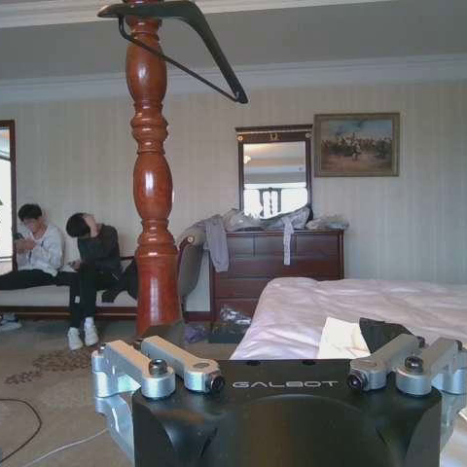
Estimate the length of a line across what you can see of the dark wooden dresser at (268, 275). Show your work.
True span ≈ 113.6 cm
Opposite edges: (210, 277), (342, 274)
Span in pixels = √((342 − 210)² + (277 − 274)²) = 132 px
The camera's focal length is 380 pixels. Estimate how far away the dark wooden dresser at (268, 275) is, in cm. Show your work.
Depth = focal length × true span / span in pixels = 380 × 113.6 / 132 = 327.0 cm
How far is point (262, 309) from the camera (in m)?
1.19
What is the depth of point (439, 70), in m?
3.63
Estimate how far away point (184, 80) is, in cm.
384.2
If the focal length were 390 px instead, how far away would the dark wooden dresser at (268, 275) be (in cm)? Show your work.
Depth = focal length × true span / span in pixels = 390 × 113.6 / 132 = 335.6 cm
